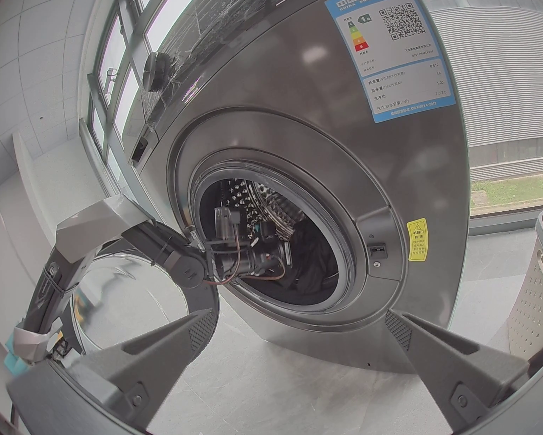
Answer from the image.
Question: Work out how far pixel (412, 104) is from the camera's viewpoint. (Unit: millimeters) Tell me briefly.
Answer: 97 millimetres.

Question: What's the camera depth reading for pixel (379, 332) (millimeters)? Answer in a sentence.
Answer: It's roughly 258 millimetres from the lens.

Question: Next: depth of pixel (349, 338) minus depth of pixel (402, 269). (Unit: millimeters) Tell me briefly.
Answer: Estimated 139 millimetres.

Question: depth of pixel (310, 341)
(Unit: millimeters) Answer in a sentence.
Answer: It's about 421 millimetres away.

Question: What distance separates pixel (301, 313) from the camera (millimeters)? Tell me briefly.
Answer: 357 millimetres from the camera.

